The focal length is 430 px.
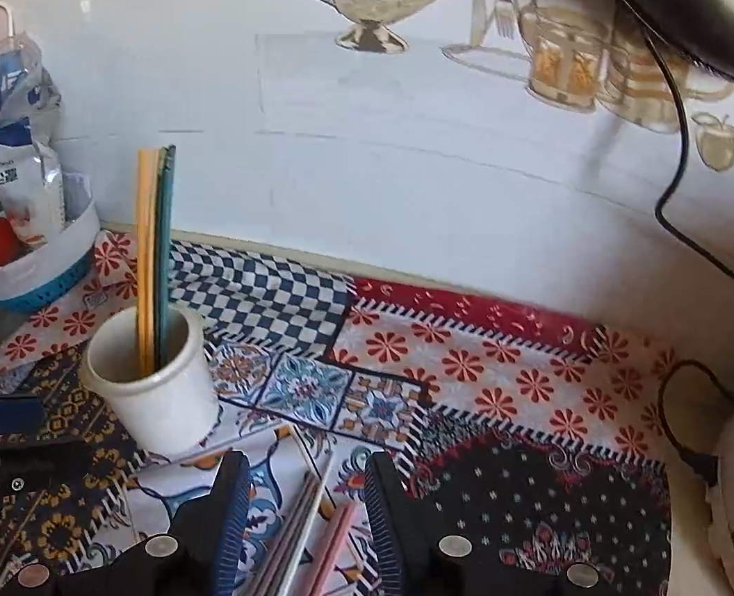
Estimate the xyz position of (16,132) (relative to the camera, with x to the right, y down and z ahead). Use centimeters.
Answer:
(-31.2, -17.2, 27.9)

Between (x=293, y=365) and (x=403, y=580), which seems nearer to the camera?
(x=403, y=580)

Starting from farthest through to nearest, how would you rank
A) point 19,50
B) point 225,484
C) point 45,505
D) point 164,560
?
1. point 19,50
2. point 45,505
3. point 225,484
4. point 164,560

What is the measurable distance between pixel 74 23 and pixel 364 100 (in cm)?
33.1

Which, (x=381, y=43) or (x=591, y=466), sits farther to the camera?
(x=591, y=466)

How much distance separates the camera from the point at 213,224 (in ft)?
1.481

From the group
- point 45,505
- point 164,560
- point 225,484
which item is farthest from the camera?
point 45,505

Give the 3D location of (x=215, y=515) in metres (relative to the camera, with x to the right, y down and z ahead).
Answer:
(-0.033, 0.047, 0.081)

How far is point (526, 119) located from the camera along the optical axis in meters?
0.293

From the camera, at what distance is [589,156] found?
0.292 m

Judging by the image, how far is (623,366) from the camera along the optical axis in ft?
1.230

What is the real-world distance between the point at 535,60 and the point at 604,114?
0.209ft

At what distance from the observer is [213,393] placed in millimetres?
318

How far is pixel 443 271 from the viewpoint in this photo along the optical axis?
40.3 cm

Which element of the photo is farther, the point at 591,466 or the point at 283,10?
the point at 591,466

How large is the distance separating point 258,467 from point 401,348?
17.3 centimetres

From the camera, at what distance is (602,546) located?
0.259 meters

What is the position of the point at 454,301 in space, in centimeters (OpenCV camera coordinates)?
(8.1, 0.2, 39.5)

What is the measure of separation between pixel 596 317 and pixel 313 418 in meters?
0.281

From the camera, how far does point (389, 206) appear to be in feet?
1.246

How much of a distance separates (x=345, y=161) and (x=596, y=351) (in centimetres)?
29.2

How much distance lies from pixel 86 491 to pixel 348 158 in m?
0.357

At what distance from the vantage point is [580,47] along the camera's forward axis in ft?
0.795
